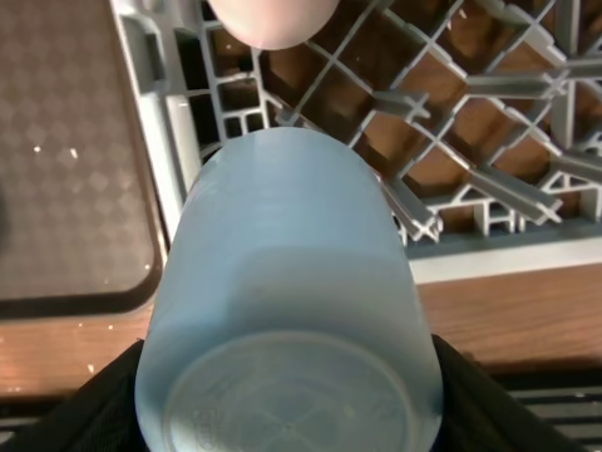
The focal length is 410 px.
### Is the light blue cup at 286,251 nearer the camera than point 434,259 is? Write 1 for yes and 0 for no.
1

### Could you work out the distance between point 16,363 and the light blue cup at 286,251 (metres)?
Around 0.36m.

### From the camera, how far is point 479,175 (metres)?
Around 0.25m.

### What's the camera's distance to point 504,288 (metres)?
Around 0.30m.

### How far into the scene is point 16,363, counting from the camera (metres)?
Around 0.32m.

